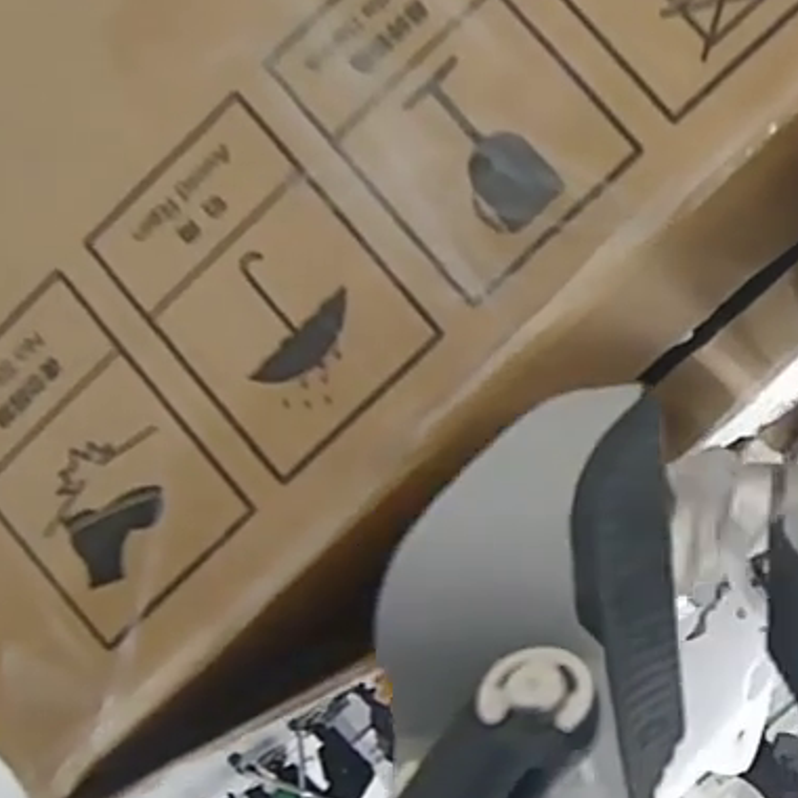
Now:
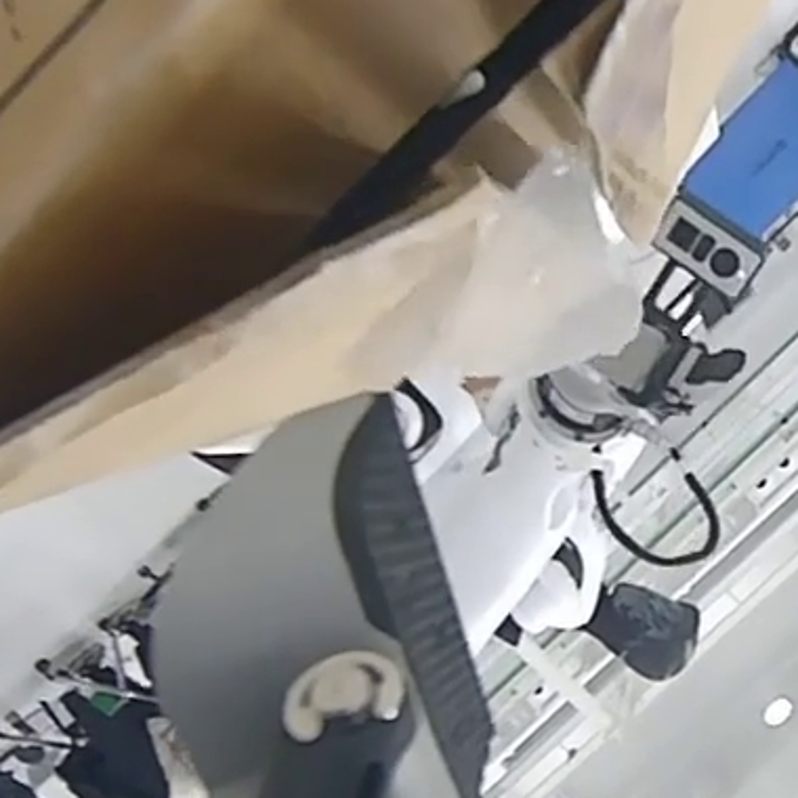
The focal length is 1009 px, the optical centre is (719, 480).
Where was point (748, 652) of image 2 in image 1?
out of view
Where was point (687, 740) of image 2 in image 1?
out of view
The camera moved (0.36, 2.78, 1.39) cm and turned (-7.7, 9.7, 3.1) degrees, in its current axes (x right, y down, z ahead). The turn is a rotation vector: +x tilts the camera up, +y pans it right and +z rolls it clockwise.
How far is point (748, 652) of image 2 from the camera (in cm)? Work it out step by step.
In image 1: out of view, so can't triangulate
Depth ≈ 701.5 cm
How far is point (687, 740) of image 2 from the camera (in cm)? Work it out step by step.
In image 1: out of view, so can't triangulate
Depth ≈ 699.2 cm
